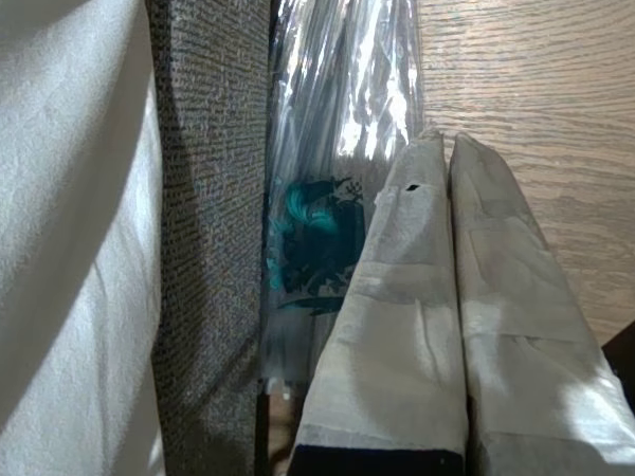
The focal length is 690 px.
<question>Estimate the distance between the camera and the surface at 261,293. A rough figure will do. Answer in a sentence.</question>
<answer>It's roughly 20 in from the lens.</answer>
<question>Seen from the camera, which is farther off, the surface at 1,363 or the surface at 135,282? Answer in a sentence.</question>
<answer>I'd go with the surface at 135,282.</answer>
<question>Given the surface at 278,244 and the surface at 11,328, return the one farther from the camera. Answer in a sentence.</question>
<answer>The surface at 278,244 is farther.</answer>
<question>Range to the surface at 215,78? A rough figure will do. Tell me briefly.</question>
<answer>Close to 13 in.</answer>
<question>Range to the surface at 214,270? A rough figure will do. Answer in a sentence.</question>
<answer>I'd say 14 in.</answer>
